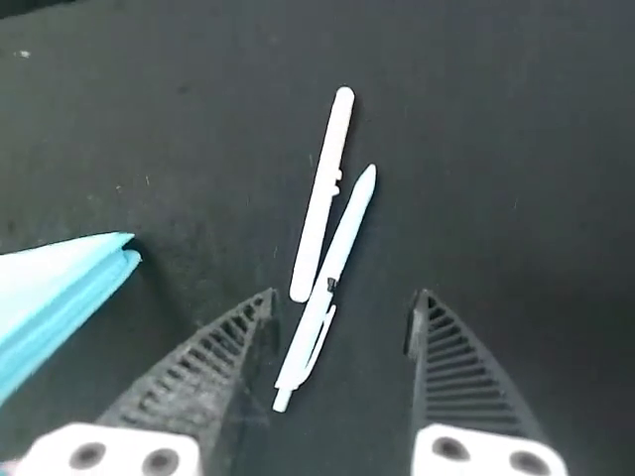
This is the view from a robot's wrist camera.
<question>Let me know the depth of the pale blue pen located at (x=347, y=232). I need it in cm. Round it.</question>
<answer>25 cm</answer>
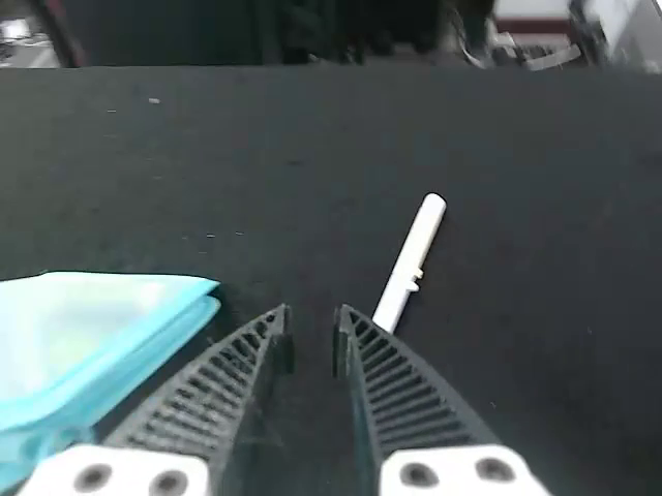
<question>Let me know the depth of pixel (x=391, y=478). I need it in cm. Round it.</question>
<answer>8 cm</answer>
